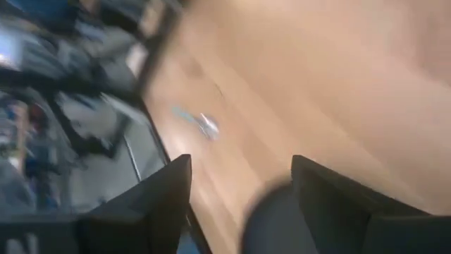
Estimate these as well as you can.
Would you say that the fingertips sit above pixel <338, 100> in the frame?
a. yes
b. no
b
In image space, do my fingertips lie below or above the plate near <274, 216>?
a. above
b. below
a
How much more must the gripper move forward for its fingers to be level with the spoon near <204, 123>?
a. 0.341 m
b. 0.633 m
a
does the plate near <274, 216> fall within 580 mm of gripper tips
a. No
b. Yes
b
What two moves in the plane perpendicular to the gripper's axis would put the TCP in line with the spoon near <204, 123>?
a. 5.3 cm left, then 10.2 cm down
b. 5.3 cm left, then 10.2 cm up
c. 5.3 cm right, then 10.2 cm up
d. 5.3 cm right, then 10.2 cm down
a
